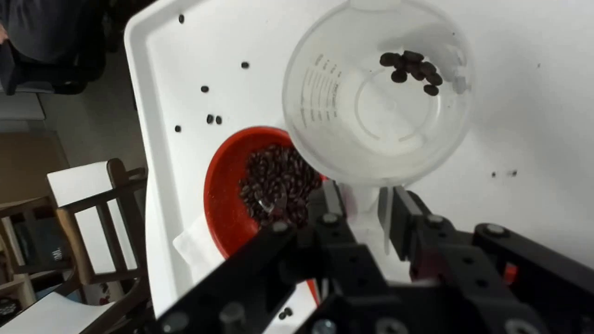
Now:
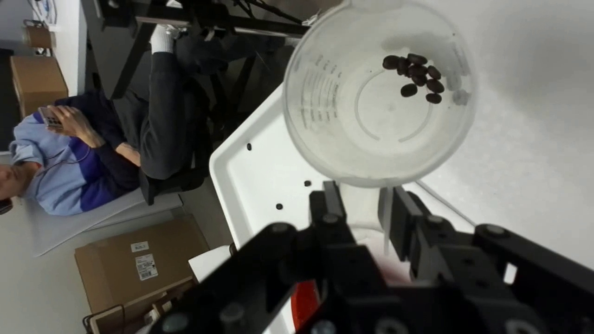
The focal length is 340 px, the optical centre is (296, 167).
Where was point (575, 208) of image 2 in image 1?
[486, 103]
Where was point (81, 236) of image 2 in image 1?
out of view
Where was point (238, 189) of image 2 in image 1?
[155, 68]
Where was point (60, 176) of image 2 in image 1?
out of view
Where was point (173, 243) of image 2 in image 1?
[24, 158]
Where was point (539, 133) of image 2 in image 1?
[478, 35]
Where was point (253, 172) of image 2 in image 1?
[180, 50]
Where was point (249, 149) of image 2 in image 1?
[182, 22]
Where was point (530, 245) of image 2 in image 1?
on the gripper
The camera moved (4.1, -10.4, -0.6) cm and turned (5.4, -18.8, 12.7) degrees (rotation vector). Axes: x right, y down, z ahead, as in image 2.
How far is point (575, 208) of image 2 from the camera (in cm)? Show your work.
Same point in image 1: (486, 103)
Lens distortion: small
With the camera's turn undone = (486, 103) rotated by (-5.4, 18.8, -12.7) degrees = (642, 57)
Shift in y = 57 - 208 = -151 px
Pixels from centre = 57 - 167 = -110 px
Depth = (focal length * move down - pixels from centre * move ahead) / shift = (340 * (-10.4) - (-110) * (-0.6)) / (-151) = (-3536 - 66) / (-151) = -3602 / (-151) = 23.9 cm
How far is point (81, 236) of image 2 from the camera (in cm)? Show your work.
Same point in image 1: out of view, so can't triangulate
Depth by eye ~ 238.2 cm
